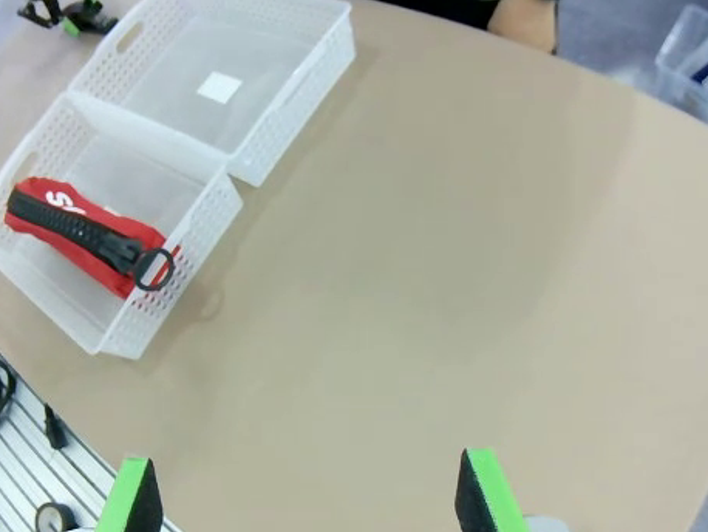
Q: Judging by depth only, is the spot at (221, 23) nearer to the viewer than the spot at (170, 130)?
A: No.
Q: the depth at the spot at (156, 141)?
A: 56.1 centimeters.
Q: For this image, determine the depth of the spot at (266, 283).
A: 52.3 centimeters.
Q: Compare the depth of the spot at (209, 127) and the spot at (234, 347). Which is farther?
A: The spot at (209, 127).
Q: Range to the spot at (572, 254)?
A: 46.9 centimeters.
